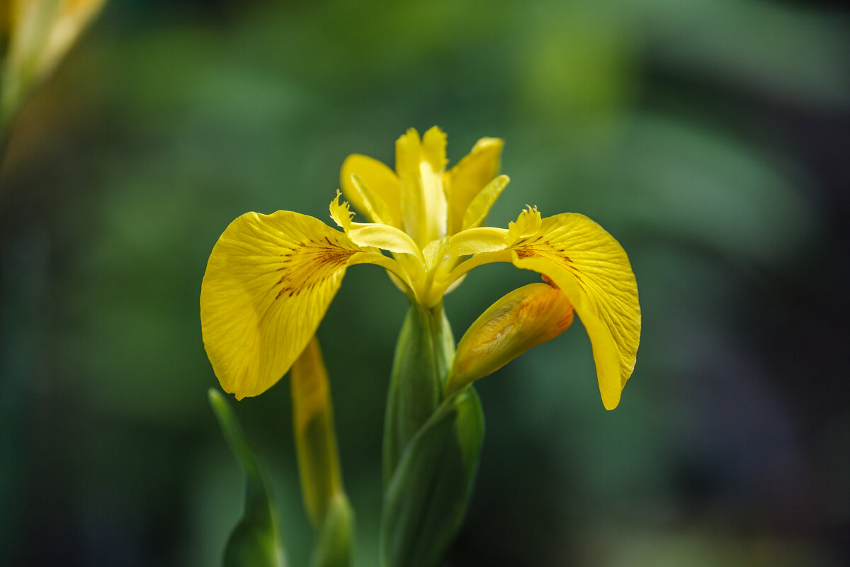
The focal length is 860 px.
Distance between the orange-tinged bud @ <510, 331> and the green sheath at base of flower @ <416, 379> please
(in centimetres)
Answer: roughly 2.3 centimetres
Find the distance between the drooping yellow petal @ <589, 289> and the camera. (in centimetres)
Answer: 16.6 centimetres or so.
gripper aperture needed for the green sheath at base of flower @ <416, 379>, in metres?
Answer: Looks like 0.011 metres.
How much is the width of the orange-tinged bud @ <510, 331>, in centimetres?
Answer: 1.1 centimetres wide.
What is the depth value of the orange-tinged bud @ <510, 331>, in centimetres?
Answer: Roughly 16.6 centimetres.
